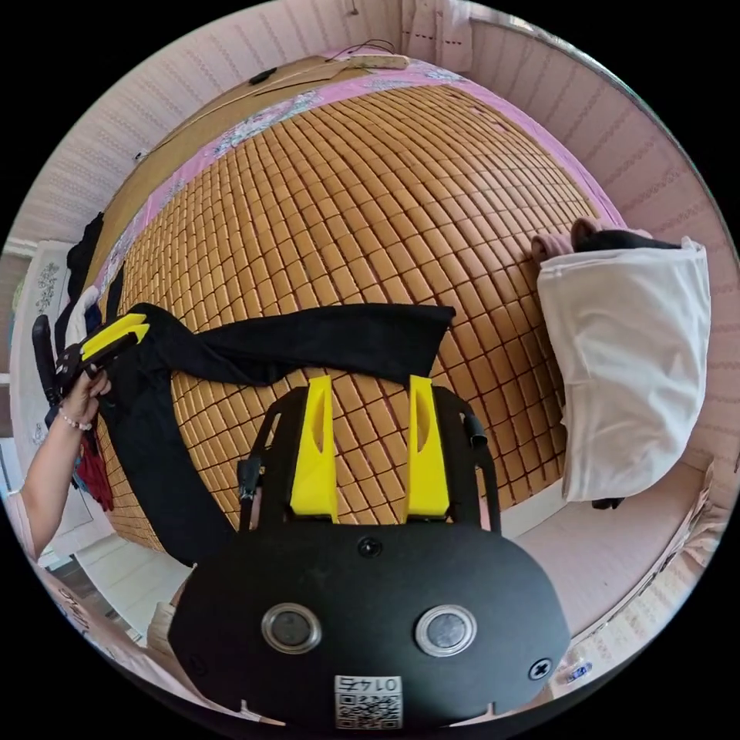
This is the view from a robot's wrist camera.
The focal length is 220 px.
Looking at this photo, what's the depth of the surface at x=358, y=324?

22.6 centimetres

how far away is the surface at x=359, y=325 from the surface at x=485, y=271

16.2 centimetres

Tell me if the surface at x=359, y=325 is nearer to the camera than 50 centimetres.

yep

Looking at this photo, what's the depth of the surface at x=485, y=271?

21.3 centimetres

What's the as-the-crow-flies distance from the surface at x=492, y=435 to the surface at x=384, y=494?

14.2 centimetres

